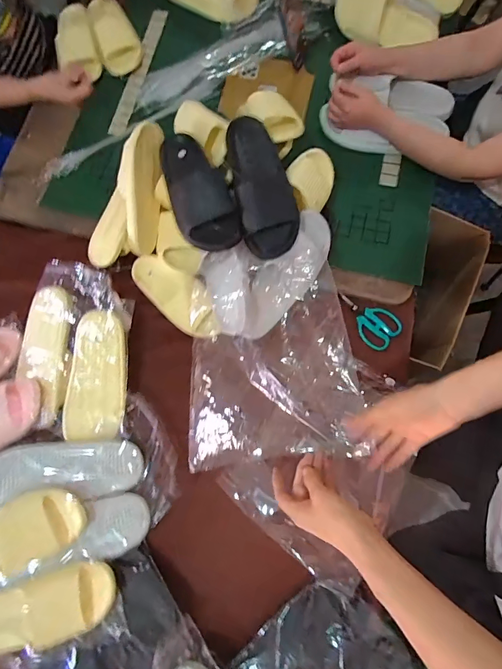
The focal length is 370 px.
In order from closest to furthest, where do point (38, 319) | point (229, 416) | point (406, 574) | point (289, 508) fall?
point (406, 574)
point (289, 508)
point (229, 416)
point (38, 319)

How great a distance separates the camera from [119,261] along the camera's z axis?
81.1cm

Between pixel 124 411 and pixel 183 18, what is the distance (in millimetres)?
1119

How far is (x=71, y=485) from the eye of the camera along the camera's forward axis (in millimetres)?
672

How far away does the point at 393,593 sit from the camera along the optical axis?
351mm

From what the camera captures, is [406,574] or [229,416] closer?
[406,574]

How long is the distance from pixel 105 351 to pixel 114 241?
237 millimetres

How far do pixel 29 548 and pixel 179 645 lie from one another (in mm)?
296

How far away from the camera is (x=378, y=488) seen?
0.714m

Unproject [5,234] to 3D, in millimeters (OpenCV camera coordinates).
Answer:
(-575, -233, 872)

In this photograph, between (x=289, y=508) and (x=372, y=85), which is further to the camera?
(x=372, y=85)

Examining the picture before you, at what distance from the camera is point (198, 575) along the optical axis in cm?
67.7

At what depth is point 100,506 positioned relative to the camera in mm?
676

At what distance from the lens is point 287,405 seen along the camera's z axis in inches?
22.34

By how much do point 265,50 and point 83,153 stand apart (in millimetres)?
554

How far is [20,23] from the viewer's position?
1054mm

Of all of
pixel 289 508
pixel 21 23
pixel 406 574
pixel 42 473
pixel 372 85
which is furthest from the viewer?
pixel 21 23

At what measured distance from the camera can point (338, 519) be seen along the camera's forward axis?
1.336 feet

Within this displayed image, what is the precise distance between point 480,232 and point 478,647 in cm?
91.4

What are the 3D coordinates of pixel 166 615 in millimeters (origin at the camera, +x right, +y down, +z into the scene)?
(-142, 475, 629)

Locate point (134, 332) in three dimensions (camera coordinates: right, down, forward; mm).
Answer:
(-243, -4, 779)

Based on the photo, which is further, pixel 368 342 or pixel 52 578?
pixel 368 342

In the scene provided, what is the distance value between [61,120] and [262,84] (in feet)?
1.653
